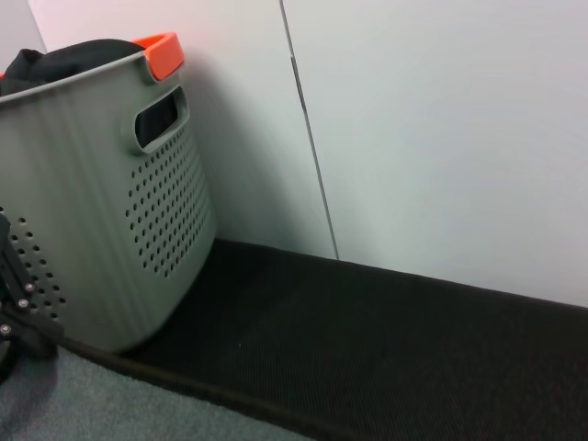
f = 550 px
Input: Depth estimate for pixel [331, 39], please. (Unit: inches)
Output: 18.7 inches
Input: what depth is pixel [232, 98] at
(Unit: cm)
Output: 57.0 centimetres
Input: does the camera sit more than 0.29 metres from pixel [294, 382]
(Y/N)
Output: Y
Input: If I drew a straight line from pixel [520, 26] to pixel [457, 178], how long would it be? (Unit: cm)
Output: 13.3 centimetres
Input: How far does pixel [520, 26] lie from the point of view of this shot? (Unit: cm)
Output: 39.1 centimetres
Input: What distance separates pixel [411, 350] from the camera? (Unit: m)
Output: 0.445 metres
